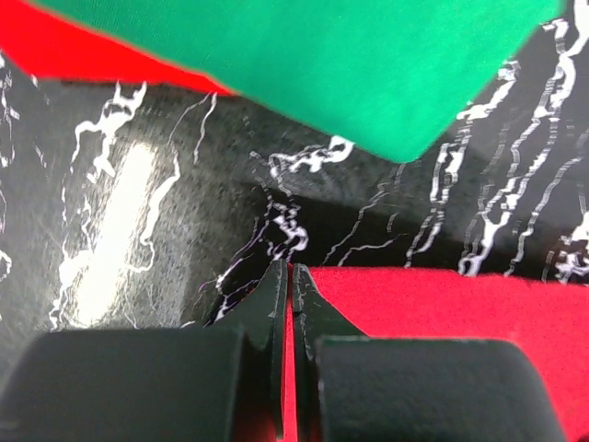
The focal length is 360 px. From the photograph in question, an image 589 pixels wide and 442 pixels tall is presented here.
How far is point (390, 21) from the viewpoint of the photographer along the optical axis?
128 millimetres

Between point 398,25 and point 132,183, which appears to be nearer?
point 398,25

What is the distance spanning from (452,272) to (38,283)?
300 millimetres

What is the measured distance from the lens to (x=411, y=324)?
0.870ft

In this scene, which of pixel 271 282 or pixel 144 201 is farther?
pixel 144 201

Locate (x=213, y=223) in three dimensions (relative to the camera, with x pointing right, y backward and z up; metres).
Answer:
(-0.055, -0.240, 0.001)

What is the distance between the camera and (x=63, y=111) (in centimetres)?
20.3

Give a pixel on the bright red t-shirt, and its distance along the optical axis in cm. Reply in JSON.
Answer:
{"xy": [55, 46], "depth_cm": 15.9}

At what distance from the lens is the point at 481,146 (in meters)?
0.269

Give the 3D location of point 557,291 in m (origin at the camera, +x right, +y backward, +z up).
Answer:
(0.224, -0.304, -0.057)

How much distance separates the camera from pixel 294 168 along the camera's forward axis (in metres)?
0.242

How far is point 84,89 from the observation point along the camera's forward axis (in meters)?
0.203

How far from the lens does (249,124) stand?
22.8 cm

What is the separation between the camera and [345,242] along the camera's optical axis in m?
0.266

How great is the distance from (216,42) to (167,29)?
17mm

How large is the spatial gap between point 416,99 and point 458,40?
2.7 centimetres

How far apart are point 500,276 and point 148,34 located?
0.306m

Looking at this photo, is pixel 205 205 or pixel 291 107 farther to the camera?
pixel 205 205
